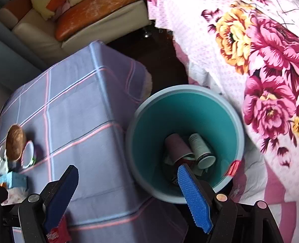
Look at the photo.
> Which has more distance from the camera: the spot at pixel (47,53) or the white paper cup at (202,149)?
The spot at pixel (47,53)
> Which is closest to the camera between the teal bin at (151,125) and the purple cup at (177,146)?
The teal bin
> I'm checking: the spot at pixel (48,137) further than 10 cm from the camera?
Yes
